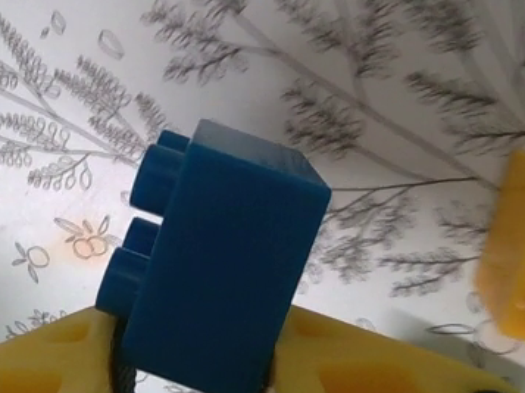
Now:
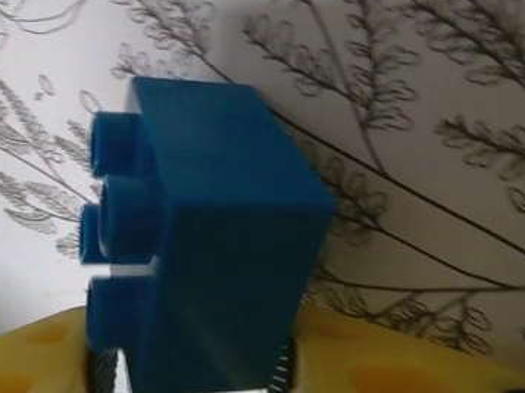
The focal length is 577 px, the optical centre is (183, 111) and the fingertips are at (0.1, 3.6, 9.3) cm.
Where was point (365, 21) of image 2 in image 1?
[372, 3]
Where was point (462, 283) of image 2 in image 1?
[403, 181]
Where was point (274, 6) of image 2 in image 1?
out of view
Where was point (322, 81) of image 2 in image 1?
[334, 40]
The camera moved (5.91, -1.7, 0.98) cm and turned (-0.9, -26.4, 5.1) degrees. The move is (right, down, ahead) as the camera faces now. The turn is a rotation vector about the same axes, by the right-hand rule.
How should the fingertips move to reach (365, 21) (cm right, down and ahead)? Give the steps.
Same point in image 1: (372, 3)
Lens distortion: small
Corrected for the turn = (372, 3) rotated by (0.9, 26.4, -5.1) degrees = (735, -80)
Parallax in x = 735 − 365 = 370 px
Pixels from centre = 735 − 183 = 552 px
Depth = (focal length × move right − pixels from centre × move ahead) / parallax = (577 × 5.91 − 552 × 0.98) / 370 = (3410.07 − 540.96) / 370 = 2869.11 / 370 = 7.8 cm
Right of the camera = (x − centre x) × depth / focal length = (365 − 183) × 7.8 / 577 = 2.5 cm
Down from the camera = (y − centre y) × depth / focal length = (21 − 111) × 7.8 / 577 = -1.2 cm
Offset = (right, down, depth) − fingertips = (2.5, -1.2, 7.8) − (0.1, 3.6, 9.3) = (2.4, -4.8, -1.5) cm
Would the fingertips close on that exact spot? no
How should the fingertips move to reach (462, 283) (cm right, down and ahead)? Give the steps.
Same point in image 1: (403, 181)
Lens distortion: small
Corrected for the turn = (403, 181) rotated by (0.9, 26.4, -5.1) degrees = (815, 154)
Parallax in x = 815 − 462 = 353 px
Pixels from centre = 815 − 183 = 632 px
Depth = (focal length × move right − pixels from centre × move ahead) / parallax = (577 × 5.91 − 632 × 0.98) / 353 = (3410.07 − 619.36) / 353 = 2790.71 / 353 = 7.9 cm
Right of the camera = (x − centre x) × depth / focal length = (462 − 183) × 7.9 / 577 = 3.8 cm
Down from the camera = (y − centre y) × depth / focal length = (283 − 111) × 7.9 / 577 = 2.4 cm
Offset = (right, down, depth) − fingertips = (3.8, 2.4, 7.9) − (0.1, 3.6, 9.3) = (3.7, -1.2, -1.4) cm
Would the fingertips close on that exact spot? maybe
